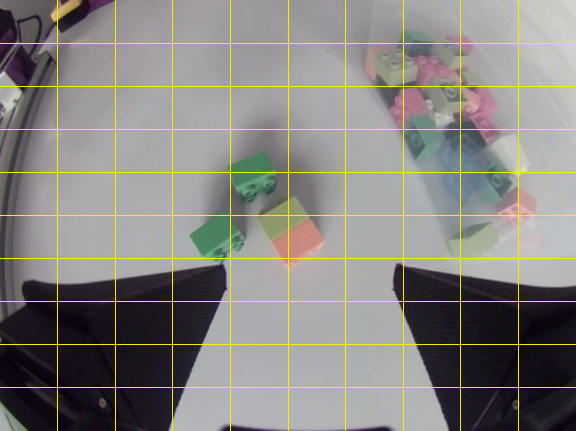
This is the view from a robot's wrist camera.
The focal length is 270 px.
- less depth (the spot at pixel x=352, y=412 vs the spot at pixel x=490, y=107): spot at pixel x=490, y=107
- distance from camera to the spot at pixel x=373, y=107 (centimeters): 24.8
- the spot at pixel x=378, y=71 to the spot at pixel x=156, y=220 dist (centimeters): 24.9
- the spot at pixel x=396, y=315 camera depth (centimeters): 19.6
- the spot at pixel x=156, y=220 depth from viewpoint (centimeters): 21.6
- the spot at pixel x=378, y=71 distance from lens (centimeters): 23.0
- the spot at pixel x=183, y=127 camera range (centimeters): 24.0
